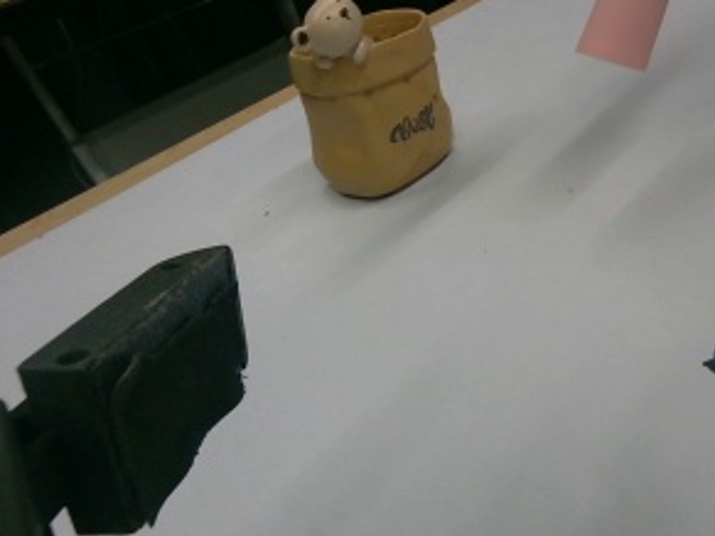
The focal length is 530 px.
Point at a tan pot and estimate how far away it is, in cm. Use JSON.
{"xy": [374, 104], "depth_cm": 26.9}
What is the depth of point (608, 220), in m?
0.24
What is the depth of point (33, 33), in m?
1.28
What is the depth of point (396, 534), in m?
0.15
